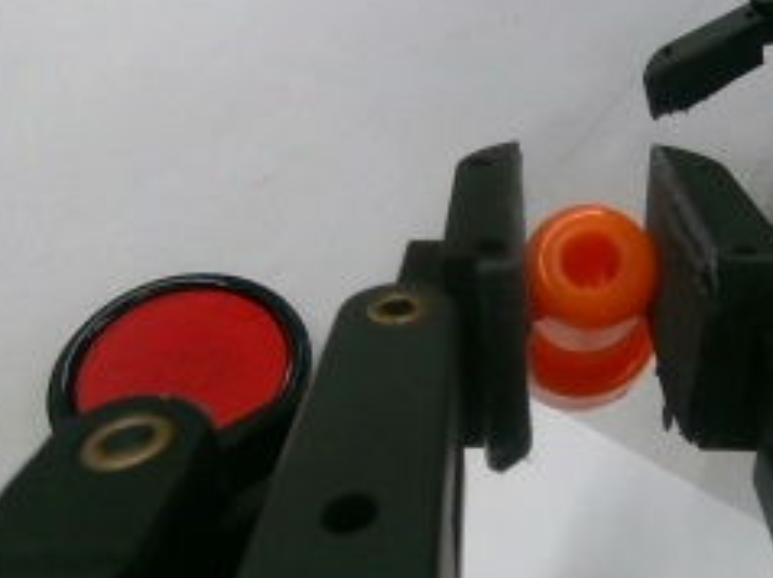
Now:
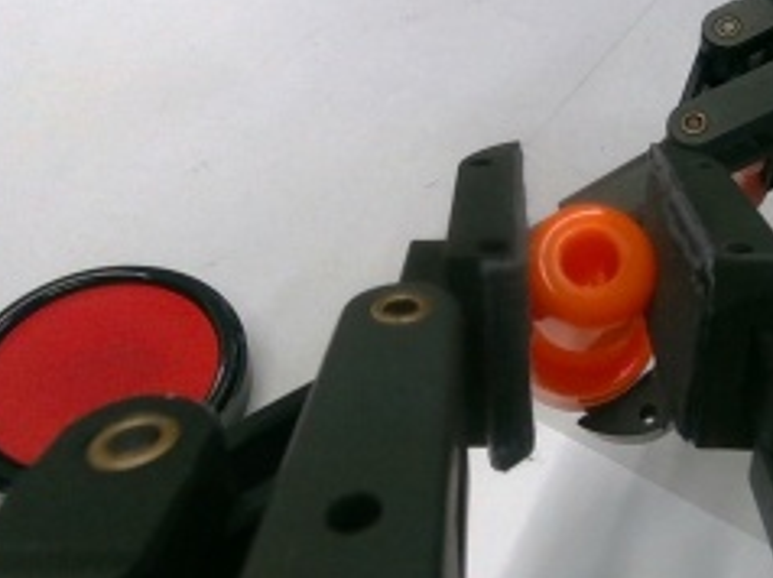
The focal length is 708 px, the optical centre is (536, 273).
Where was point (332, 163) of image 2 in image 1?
[384, 177]
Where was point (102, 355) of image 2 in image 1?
[183, 355]
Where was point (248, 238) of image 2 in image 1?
[308, 248]
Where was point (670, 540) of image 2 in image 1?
[704, 534]
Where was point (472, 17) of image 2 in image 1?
[511, 36]
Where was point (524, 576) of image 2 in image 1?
[568, 564]
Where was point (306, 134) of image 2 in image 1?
[359, 150]
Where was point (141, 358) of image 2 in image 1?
[218, 359]
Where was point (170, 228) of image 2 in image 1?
[237, 239]
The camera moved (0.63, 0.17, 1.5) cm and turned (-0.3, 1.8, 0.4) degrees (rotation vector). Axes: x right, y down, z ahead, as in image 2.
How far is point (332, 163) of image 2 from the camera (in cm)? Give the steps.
Same point in image 1: (384, 177)
Lens distortion: small
Corrected for the turn = (384, 177) rotated by (0.3, -1.8, -0.4) degrees = (360, 174)
Parallax in x = 360 − 332 = 28 px
Pixels from centre = 360 − 536 = -176 px
Depth = (focal length × move right − pixels from centre × move ahead) / parallax = (708 × 0.63 − (-176) × 1.5) / 28 = (446.04 − (-264)) / 28 = 710.04 / 28 = 25.4 cm
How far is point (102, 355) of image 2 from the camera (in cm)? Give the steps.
Same point in image 1: (183, 355)
Lens distortion: small
Corrected for the turn = (183, 355) rotated by (0.3, -1.8, -0.4) degrees = (156, 355)
Parallax in x = 156 − 102 = 54 px
Pixels from centre = 156 − 536 = -380 px
Depth = (focal length × move right − pixels from centre × move ahead) / parallax = (708 × 0.63 − (-380) × 1.5) / 54 = (446.04 − (-570)) / 54 = 1016.04 / 54 = 18.8 cm
